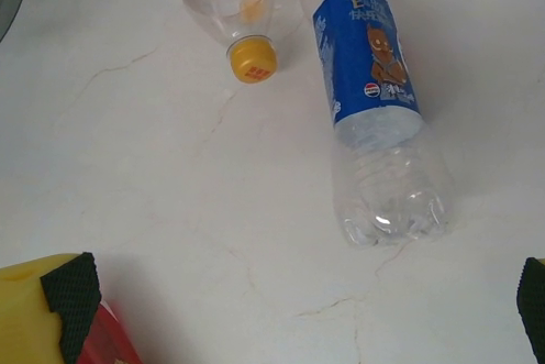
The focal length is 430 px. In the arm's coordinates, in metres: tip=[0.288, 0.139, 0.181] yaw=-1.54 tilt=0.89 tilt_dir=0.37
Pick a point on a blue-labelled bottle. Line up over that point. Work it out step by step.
Blue-labelled bottle: at (390, 175)
Spot straight below the gripper: (421, 281)
Gap right in the image ≈ -0.003 m
Gap up in the image ≈ 0.047 m
Image right, in the arm's axes = (cos(yaw), sin(yaw)) = (cos(-1.54), sin(-1.54)) = (0.031, -1.000)
Image up, in the arm's axes = (-sin(yaw), cos(yaw)) = (1.000, 0.031)
Move = gap right · image right + gap up · image up = -0.003 · (0.031, -1.000) + 0.047 · (1.000, 0.031) = (0.047, 0.004) m
Goal = tip + move = (0.288, 0.139) + (0.047, 0.004) = (0.335, 0.143) m
Length of the move = √(0.047² + 0.004²) = 0.047 m
Lined up already (within 0.02 m)? 0.047 ≥ 0.02, so no
